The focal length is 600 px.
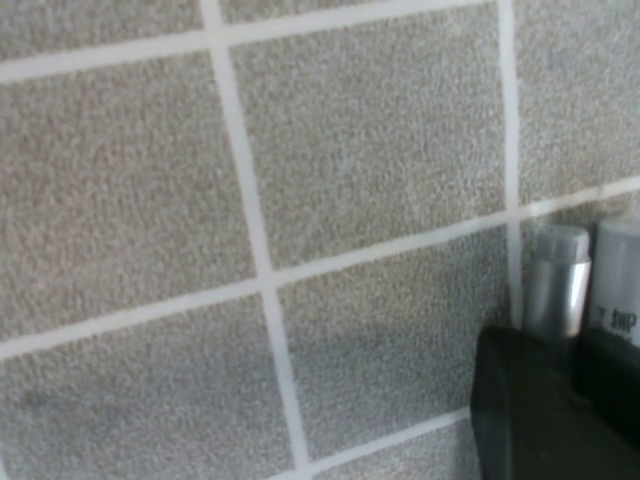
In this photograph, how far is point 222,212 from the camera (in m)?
0.094

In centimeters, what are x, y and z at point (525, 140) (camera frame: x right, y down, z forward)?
(3.7, -1.9, 10.6)

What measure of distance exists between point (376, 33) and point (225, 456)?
0.245 ft

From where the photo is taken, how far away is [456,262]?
0.109 metres

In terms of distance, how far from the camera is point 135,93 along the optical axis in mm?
86

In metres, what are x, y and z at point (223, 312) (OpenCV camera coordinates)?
(-0.015, 0.010, 0.098)

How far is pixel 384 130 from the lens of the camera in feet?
0.322

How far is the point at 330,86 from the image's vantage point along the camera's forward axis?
94mm

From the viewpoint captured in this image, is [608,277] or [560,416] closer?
[560,416]

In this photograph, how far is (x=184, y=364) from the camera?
3.90 inches

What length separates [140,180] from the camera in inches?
3.50

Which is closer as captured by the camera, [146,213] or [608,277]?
[146,213]

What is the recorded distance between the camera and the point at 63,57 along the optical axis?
0.082 meters

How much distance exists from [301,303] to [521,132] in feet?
0.158

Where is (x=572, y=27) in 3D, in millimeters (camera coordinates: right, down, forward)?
(44, -37, 104)

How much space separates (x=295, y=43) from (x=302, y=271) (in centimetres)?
3.6

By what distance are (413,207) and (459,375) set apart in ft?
0.117

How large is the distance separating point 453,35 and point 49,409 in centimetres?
8.6

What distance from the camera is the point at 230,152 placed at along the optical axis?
0.092 meters

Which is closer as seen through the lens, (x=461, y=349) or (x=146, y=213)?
(x=146, y=213)
